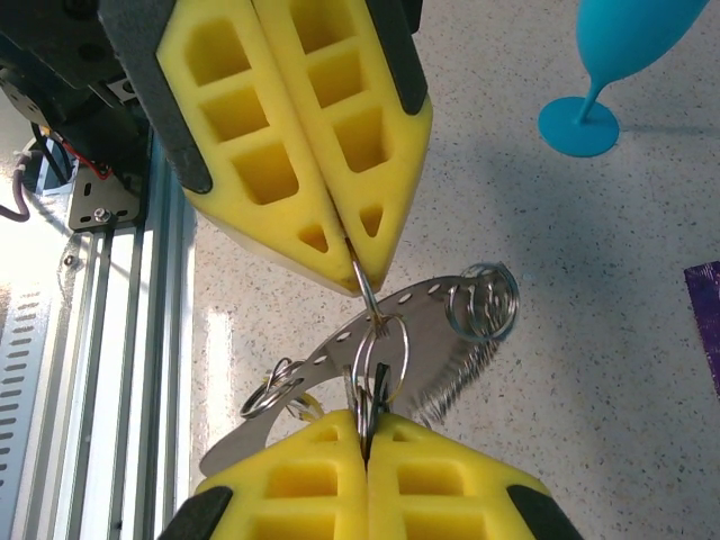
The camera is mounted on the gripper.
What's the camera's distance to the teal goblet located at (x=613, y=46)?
About 310 mm.

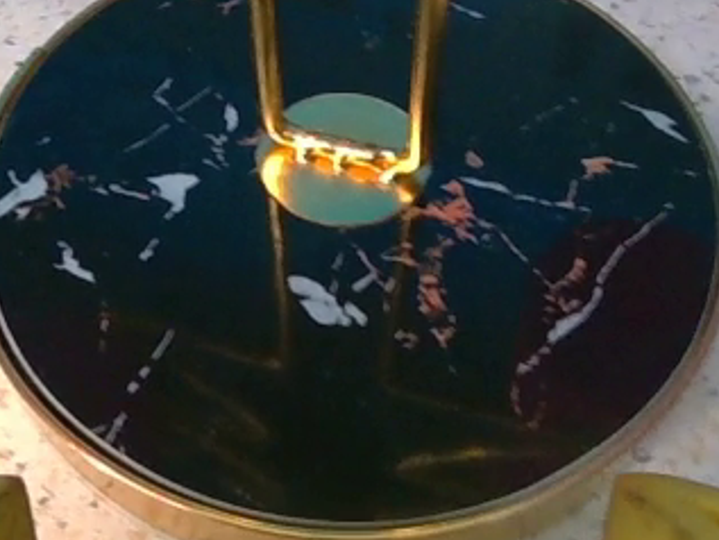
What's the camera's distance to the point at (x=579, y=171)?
About 182 mm.

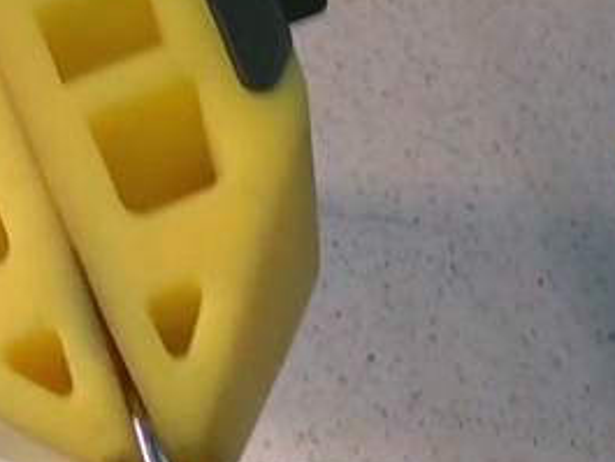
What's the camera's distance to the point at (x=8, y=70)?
About 81 mm.

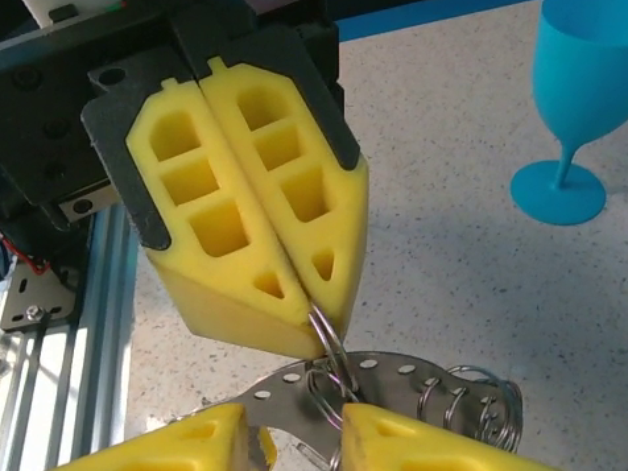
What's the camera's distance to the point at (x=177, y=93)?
About 116 mm.

